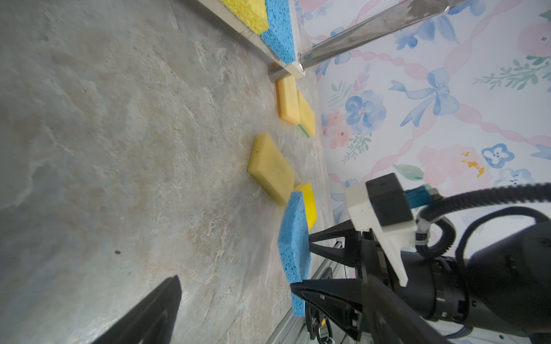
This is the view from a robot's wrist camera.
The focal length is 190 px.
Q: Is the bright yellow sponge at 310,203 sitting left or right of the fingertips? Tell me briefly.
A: Right.
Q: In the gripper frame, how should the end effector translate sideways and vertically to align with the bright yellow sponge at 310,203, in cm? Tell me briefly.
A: You'd move 9 cm to the right and 15 cm down.
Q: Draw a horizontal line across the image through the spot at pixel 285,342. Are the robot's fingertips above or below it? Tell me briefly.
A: In the image, the robot's fingertips are above the spot at pixel 285,342.
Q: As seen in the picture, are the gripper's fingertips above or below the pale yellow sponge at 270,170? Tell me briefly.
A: The gripper's fingertips appear below the pale yellow sponge at 270,170 in the picture.
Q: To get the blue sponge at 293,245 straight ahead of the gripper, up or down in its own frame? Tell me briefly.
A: Go down.
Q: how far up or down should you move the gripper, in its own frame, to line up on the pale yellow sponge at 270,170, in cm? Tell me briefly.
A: Shift 4 cm down.
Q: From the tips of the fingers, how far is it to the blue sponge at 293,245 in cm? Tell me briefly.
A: 9 cm away.
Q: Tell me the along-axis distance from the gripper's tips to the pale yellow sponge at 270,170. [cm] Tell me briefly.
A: 21 cm or so.
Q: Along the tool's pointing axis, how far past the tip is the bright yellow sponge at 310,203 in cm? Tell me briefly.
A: 29 cm more.
